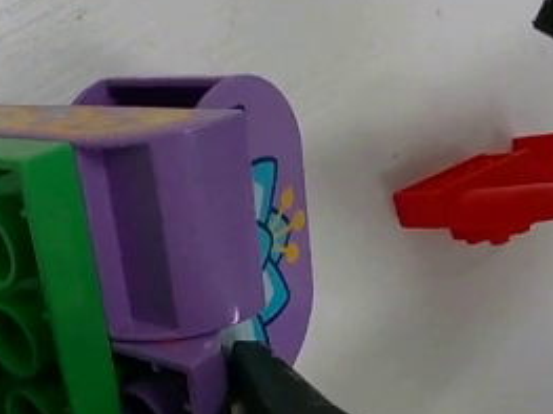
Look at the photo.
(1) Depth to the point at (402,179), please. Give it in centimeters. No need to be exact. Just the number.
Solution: 22
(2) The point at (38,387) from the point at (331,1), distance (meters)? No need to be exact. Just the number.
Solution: 0.13
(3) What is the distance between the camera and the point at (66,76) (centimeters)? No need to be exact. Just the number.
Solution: 17
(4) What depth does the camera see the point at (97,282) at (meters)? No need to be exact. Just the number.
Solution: 0.12
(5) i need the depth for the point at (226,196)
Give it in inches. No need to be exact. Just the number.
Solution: 5
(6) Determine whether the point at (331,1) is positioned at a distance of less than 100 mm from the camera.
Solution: no
